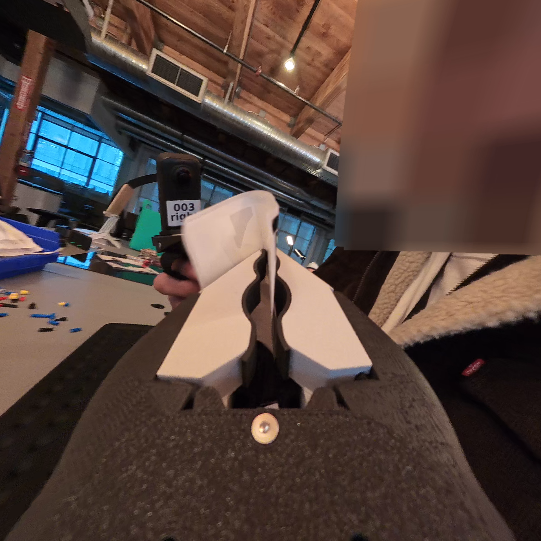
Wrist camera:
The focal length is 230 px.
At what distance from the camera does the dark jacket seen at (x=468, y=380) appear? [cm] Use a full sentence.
The image puts the dark jacket seen at (x=468, y=380) at a depth of 15.1 cm.
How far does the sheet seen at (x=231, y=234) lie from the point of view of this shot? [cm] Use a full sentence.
Measured from the camera, the sheet seen at (x=231, y=234) is 12.3 cm away.
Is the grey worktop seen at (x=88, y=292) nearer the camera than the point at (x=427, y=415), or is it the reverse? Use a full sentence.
Between the grey worktop seen at (x=88, y=292) and the point at (x=427, y=415), the one more in the foreground is the point at (x=427, y=415).
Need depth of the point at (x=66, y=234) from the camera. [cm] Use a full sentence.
The image puts the point at (x=66, y=234) at a depth of 103.1 cm.
